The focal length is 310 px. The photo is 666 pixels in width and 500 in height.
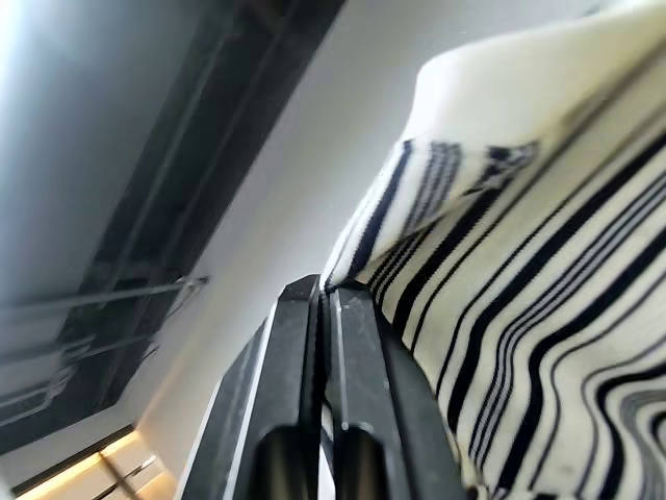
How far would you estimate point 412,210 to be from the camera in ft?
0.25

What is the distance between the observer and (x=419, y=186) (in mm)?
74

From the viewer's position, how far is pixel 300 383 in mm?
58

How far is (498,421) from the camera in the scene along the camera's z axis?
102mm

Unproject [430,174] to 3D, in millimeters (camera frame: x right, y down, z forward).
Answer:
(22, -22, 73)

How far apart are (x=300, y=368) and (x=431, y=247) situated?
53 millimetres

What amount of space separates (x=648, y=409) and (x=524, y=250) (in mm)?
65

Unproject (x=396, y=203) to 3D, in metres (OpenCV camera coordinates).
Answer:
(0.015, -0.015, 0.075)

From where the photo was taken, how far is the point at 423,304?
0.319 feet

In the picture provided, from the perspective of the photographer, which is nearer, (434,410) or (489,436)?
(434,410)

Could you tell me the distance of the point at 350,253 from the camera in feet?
0.26

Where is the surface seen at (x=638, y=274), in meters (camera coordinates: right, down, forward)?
(0.087, 0.002, 0.090)

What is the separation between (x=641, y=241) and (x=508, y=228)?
0.127ft

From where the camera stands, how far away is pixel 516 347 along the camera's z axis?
99 millimetres

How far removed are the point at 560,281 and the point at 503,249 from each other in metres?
0.02

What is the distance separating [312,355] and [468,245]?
0.187 feet

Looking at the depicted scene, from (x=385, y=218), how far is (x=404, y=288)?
0.03m

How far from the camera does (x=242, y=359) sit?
0.204 ft

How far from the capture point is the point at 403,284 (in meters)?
0.10
